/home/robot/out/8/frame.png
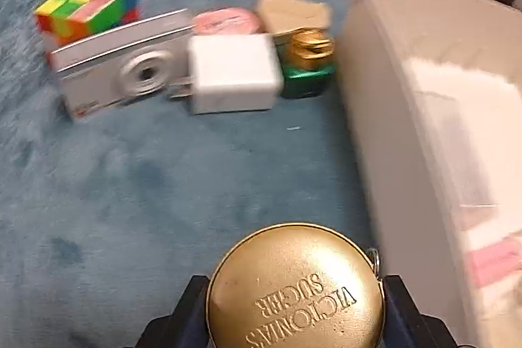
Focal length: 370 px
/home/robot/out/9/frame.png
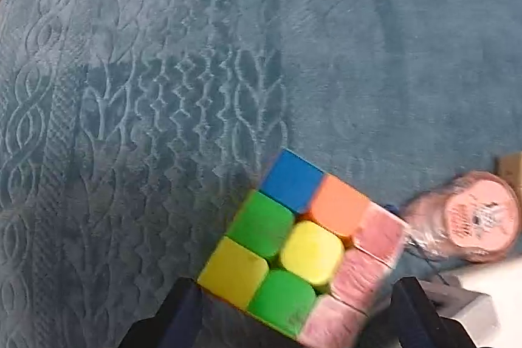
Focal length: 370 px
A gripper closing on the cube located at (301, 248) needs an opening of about 19 mm.
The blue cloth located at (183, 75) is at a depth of 174 mm.
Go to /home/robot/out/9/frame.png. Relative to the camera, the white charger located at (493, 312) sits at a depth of 128 mm.
